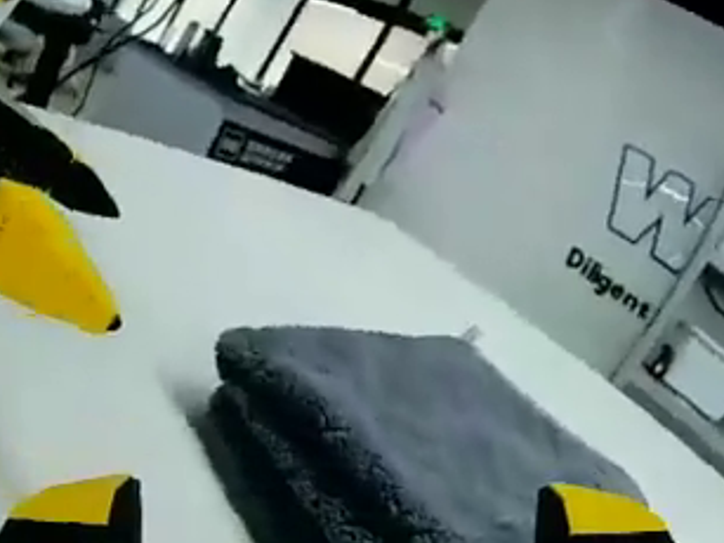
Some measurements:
Input: Estimate how far from the lens point (317, 501) is. (in cm)
Output: 15 cm
Input: Estimate how far from the lens point (444, 119) is. (in cm)
Output: 269 cm
Input: Estimate how far from the lens point (404, 175) is. (in cm)
Output: 278 cm
Input: Estimate how far from the lens point (656, 114) is. (in cm)
Output: 223 cm
Input: Estimate how far from the lens point (387, 79) is. (in cm)
Output: 362 cm
